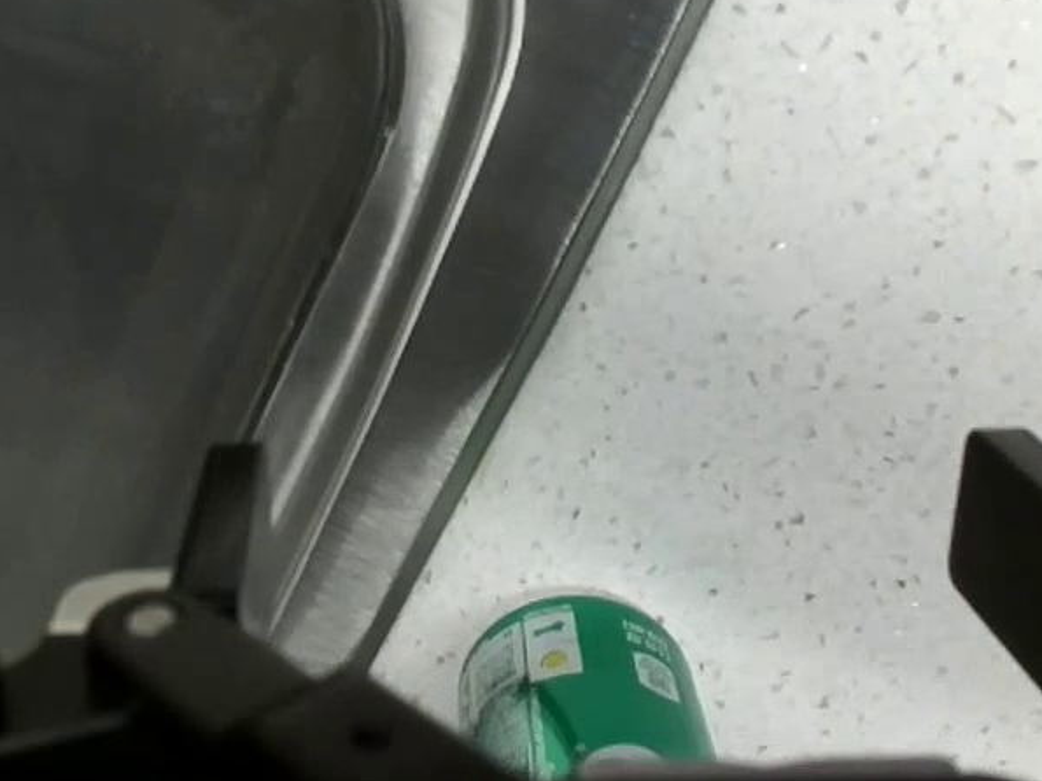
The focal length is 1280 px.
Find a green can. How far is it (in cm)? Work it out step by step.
Position in the image: (582, 701)
Endpoints: (459, 700), (689, 667)
Apparent size = sqrt((689 - 459)**2 + (700 - 667)**2) = 232 px
Actual size ~ 5.6 cm
Distance from the camera = focal length * actual size / apparent size = 1280 * 5.6 / 232 = 30.9 cm
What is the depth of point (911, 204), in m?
0.289
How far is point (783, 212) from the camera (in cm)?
28.9
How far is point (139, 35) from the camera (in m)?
0.388
